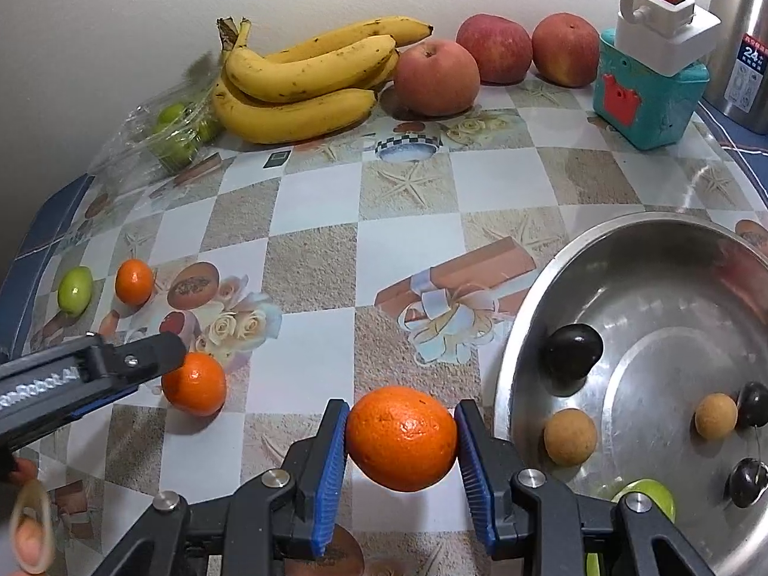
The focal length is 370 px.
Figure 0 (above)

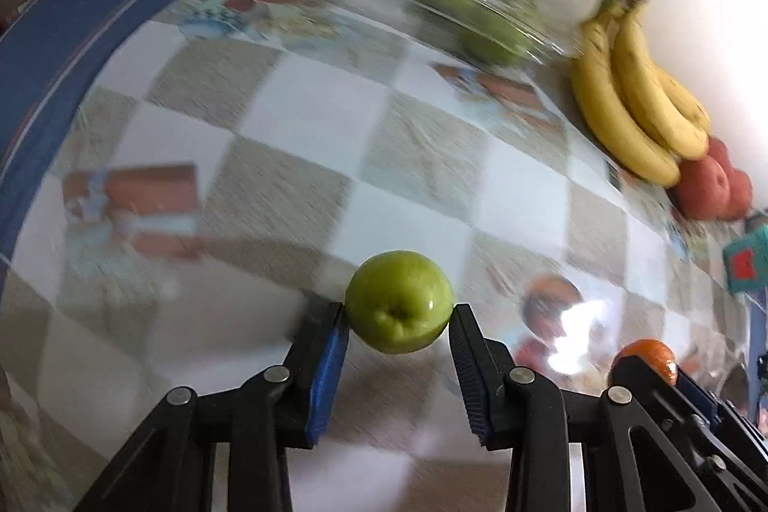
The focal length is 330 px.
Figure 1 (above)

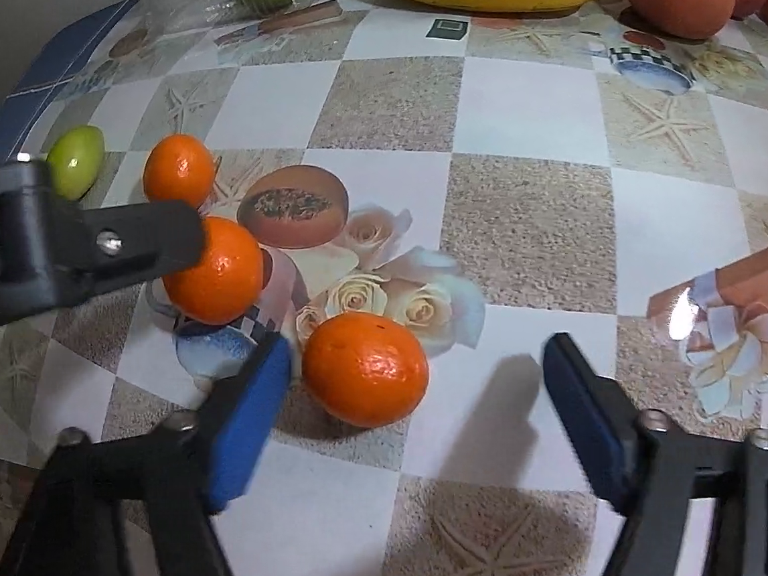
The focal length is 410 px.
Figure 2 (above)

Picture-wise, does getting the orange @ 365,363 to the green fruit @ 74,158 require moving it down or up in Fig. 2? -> Up
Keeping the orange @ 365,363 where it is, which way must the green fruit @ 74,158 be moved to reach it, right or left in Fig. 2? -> Right
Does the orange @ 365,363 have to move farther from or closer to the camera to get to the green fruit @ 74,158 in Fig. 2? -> Farther
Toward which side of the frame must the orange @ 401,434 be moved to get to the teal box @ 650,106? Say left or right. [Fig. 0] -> Right
